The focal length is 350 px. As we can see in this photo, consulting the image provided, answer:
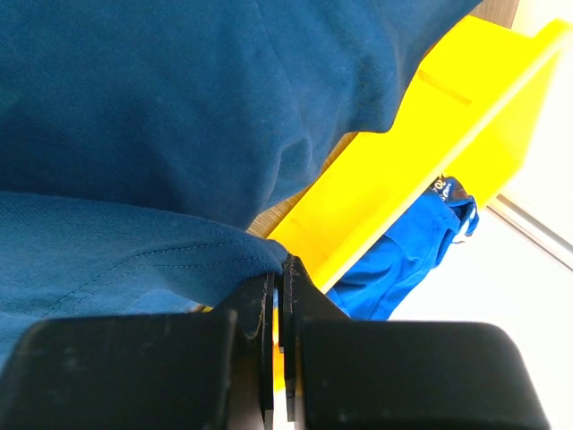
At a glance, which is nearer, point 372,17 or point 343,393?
point 343,393

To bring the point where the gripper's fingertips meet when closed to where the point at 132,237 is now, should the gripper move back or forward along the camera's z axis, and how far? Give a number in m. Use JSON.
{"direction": "back", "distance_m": 0.021}

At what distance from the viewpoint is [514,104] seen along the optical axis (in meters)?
0.274

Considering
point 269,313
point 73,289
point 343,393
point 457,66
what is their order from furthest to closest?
1. point 457,66
2. point 73,289
3. point 269,313
4. point 343,393

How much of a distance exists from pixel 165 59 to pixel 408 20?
138mm

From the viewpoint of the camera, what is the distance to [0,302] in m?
0.144

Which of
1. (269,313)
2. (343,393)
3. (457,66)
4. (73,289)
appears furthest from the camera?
(457,66)

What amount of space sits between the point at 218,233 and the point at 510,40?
0.198m

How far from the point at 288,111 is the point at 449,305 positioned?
0.394 m

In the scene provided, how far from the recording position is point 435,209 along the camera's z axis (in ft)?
0.974

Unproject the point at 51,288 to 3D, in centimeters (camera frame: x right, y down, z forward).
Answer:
(-9.8, 3.0, 14.4)

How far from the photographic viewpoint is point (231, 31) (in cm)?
13.1

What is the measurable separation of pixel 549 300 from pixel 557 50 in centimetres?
34.0

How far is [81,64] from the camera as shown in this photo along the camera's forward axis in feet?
0.360

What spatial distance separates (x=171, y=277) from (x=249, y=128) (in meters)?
0.073

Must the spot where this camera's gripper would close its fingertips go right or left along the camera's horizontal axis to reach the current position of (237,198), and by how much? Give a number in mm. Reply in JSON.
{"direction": "left", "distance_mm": 23}

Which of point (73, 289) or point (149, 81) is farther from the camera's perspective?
point (73, 289)

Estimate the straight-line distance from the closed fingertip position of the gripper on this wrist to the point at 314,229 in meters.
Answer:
0.089

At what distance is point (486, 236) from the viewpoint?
1.518 ft

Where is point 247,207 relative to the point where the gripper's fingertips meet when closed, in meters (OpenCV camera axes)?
(-0.019, -0.022, 0.041)

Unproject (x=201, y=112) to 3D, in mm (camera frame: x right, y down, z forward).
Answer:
(-36, -43, 148)

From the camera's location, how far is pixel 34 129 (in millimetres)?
114

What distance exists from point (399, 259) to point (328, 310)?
0.838 feet

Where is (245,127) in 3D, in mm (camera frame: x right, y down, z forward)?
(-19, -39, 157)

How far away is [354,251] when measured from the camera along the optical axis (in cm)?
21.1

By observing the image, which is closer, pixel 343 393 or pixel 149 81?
pixel 343 393

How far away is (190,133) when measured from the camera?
151 mm
